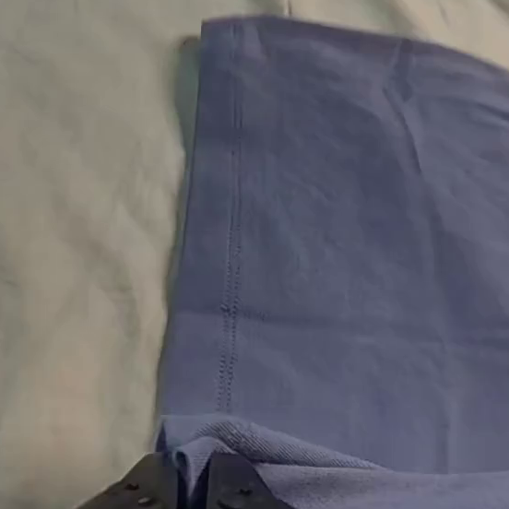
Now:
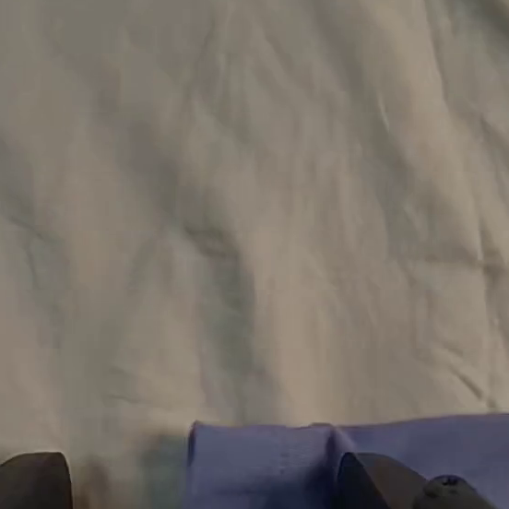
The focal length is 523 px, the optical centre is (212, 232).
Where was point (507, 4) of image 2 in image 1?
[372, 128]
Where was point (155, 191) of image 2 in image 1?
[90, 262]
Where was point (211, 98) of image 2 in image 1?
[134, 202]
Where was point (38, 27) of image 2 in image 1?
[21, 144]
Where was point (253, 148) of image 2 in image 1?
[158, 237]
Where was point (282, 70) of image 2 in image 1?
[185, 184]
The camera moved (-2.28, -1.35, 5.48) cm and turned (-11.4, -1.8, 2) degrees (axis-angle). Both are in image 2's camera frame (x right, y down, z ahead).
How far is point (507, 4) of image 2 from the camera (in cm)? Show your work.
Match in image 1: (372, 128)
Lens distortion: too large to triangulate
Depth by eye ≈ 13.8 cm
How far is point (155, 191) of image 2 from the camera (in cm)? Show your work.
Match in image 1: (90, 262)
Lens distortion: small
With the camera's turn undone = (90, 262) rotated by (11.4, 1.8, -2) degrees = (106, 162)
Shift in x = 106 − 155 = -49 px
Pixels from centre = 106 − 212 = -106 px
Depth = (focal length × move right − pixels from centre × move ahead) / shift = (523 × (-2.28) − (-106) × 5.48) / (-49) = (-1192.44 − (-580.88)) / (-49) = -611.56 / (-49) = 12.5 cm
